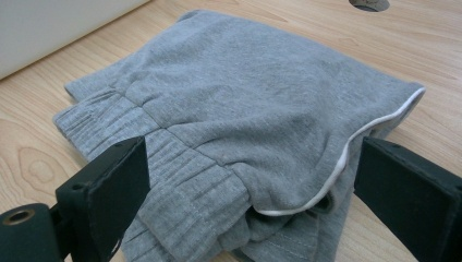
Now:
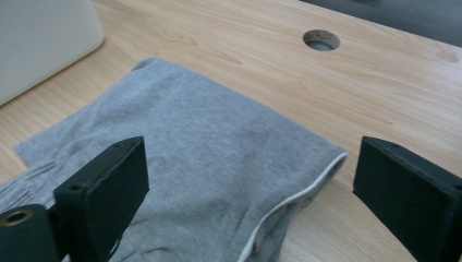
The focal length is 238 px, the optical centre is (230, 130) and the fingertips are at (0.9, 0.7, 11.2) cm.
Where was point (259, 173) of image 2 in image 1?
[334, 102]
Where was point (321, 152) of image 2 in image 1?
[397, 87]
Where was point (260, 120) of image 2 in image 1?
[330, 54]
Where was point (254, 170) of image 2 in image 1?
[329, 98]
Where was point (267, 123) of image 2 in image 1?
[337, 58]
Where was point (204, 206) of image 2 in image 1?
[287, 122]
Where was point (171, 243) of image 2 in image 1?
[254, 157]
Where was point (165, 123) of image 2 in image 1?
[220, 64]
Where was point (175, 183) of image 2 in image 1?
[248, 106]
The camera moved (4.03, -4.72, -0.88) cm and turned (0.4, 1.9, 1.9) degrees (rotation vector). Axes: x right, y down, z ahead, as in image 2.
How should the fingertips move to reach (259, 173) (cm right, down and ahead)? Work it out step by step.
In image 1: (334, 102)
Lens distortion: small
Without the rotation = (334, 102) rotated by (-0.4, -1.9, -1.9) degrees = (324, 101)
Disparity in y = 101 - 173 = -72 px
Pixels from centre = 101 - 130 = -29 px
Depth = (focal length * move down - pixels from centre * move ahead) / disparity = (238 * (-4.72) - (-29) * (-0.88)) / (-72) = (-1123.36 - 25.52) / (-72) = -1148.88 / (-72) = 16.0 cm
Right of the camera = (x - centre x) * depth / focal length = (259 - 230) * 16.0 / 238 = 1.9 cm
Down from the camera = (y - centre y) * depth / focal length = (173 - 130) * 16.0 / 238 = 2.9 cm
From the fingertips = (right, down, depth) - fingertips = (1.9, 2.9, 16.0) - (0.9, 0.7, 11.2) = (1.0, 2.2, 4.8) cm
If I closed now, would that point be between the fingertips? no
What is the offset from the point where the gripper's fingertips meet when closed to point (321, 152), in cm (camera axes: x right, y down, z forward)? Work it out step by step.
In image 1: (397, 87)
Lens distortion: small
Without the rotation = (397, 87) rotated by (-0.4, -1.9, -1.9) degrees = (384, 84)
Disparity in y = 84 - 152 = -68 px
Pixels from centre = 84 - 130 = -46 px
Depth = (focal length * move down - pixels from centre * move ahead) / disparity = (238 * (-4.72) - (-46) * (-0.88)) / (-68) = (-1123.36 - 40.48) / (-68) = -1163.84 / (-68) = 17.1 cm
Right of the camera = (x - centre x) * depth / focal length = (321 - 230) * 17.1 / 238 = 6.5 cm
Down from the camera = (y - centre y) * depth / focal length = (152 - 130) * 17.1 / 238 = 1.6 cm
From the fingertips = (right, down, depth) - fingertips = (6.5, 1.6, 17.1) - (0.9, 0.7, 11.2) = (5.6, 0.9, 5.9) cm
If I closed now, would that point be between the fingertips? no
